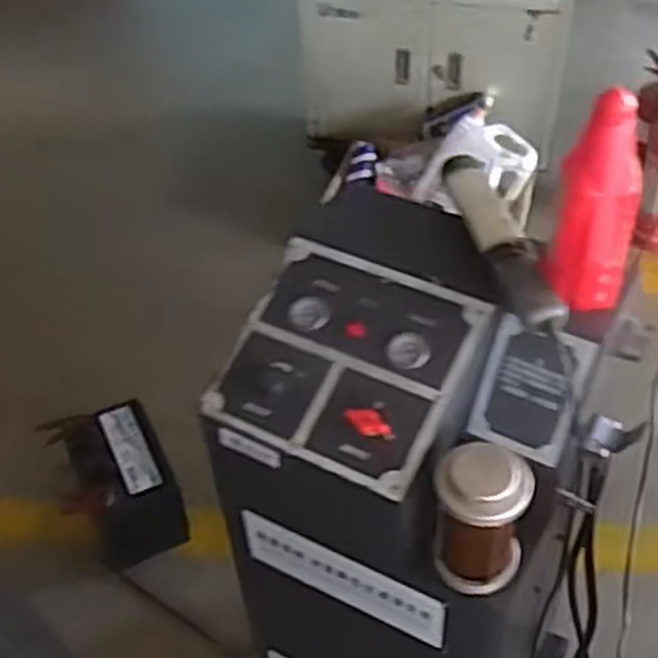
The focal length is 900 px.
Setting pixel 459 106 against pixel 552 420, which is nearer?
pixel 552 420

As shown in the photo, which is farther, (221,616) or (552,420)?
(221,616)

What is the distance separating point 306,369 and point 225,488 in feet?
0.794

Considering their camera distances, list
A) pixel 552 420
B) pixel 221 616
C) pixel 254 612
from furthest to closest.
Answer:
pixel 221 616 → pixel 254 612 → pixel 552 420

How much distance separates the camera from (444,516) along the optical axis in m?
0.998

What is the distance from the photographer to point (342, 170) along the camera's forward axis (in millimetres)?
2675

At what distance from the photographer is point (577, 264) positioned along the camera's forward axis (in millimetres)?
970

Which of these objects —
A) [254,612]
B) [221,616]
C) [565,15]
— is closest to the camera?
[254,612]

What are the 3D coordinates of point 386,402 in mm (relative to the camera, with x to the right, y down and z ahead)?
(69, 85, 1028)

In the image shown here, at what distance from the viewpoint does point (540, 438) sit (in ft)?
3.427

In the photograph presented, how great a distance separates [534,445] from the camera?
1042 mm

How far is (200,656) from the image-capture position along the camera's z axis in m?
1.985

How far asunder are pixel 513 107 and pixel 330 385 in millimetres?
1760

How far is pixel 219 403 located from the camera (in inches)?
42.96

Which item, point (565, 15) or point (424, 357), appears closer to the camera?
point (424, 357)

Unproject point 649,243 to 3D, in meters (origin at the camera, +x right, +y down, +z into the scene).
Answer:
(0.921, -0.242, 2.515)

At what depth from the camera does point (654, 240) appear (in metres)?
2.513

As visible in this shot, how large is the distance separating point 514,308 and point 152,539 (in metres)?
1.199

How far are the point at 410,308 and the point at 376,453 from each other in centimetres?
18.4

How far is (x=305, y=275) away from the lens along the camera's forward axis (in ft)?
3.730

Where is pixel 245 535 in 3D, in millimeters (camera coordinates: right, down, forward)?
(-110, 283, 1235)

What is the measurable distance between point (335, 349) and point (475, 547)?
0.281 metres

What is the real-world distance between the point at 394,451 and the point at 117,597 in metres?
1.202
